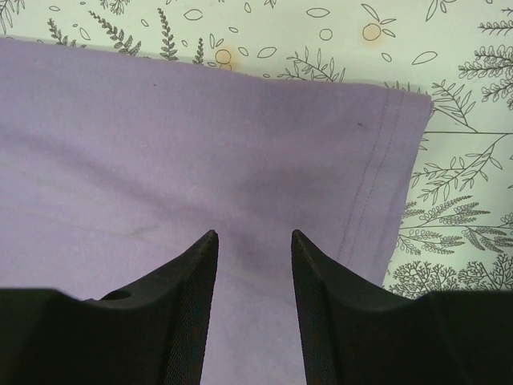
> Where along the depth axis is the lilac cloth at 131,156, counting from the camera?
20.5 centimeters
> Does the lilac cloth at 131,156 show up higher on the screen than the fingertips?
yes
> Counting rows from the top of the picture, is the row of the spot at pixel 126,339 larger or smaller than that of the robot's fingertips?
larger
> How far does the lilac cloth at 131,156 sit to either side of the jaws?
left: 8.1 centimeters
